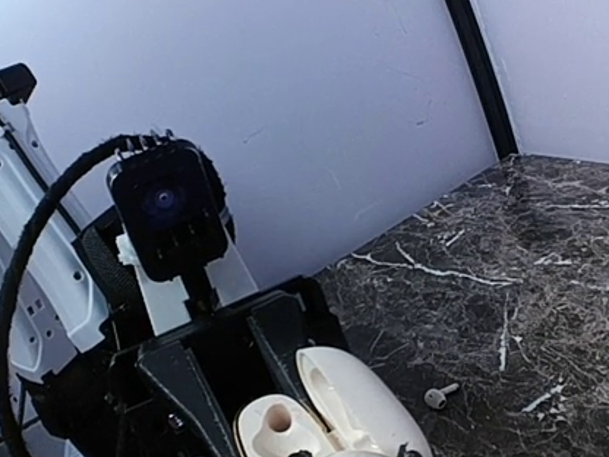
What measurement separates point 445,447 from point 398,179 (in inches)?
20.76

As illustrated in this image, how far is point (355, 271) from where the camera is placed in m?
0.681

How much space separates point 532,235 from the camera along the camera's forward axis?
56.6 centimetres

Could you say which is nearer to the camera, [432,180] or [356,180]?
[356,180]

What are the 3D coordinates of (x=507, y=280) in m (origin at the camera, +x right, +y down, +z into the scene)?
(0.218, 0.057, 0.508)

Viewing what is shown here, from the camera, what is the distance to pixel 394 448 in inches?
4.07

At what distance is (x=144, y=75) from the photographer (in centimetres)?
64.4

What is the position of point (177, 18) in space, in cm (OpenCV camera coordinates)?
(-18.0, -28.9, 64.3)

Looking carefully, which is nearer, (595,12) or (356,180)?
(595,12)

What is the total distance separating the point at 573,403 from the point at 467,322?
0.527 feet

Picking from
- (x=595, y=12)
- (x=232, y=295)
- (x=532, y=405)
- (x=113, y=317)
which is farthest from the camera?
(x=595, y=12)

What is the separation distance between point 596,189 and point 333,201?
392 mm

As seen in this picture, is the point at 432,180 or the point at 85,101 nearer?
the point at 85,101

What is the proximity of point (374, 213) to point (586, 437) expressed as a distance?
548 millimetres

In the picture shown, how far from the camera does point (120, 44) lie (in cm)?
62.4

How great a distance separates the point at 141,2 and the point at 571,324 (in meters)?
0.651

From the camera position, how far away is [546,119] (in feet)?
2.445

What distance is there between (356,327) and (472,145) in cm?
46.5

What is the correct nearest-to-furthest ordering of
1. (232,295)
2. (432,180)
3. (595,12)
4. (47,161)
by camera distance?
(232,295) → (47,161) → (595,12) → (432,180)

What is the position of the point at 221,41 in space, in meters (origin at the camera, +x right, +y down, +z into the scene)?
(-0.120, -0.262, 0.672)

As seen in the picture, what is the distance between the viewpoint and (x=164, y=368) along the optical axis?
17.5cm

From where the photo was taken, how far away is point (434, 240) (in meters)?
0.667

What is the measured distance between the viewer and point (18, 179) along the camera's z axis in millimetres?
300
